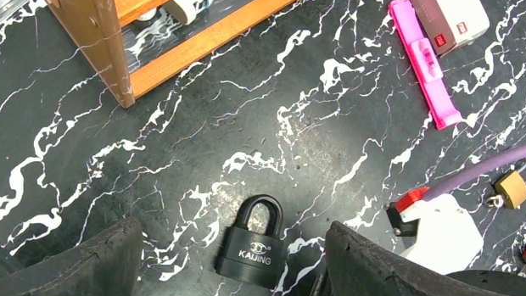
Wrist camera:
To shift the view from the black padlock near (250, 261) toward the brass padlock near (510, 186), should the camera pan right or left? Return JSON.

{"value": "right"}

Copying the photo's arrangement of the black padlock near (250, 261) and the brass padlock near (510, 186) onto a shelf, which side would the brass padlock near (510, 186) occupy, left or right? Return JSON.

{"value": "right"}

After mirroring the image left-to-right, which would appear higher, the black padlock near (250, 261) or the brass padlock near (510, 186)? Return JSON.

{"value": "the brass padlock"}

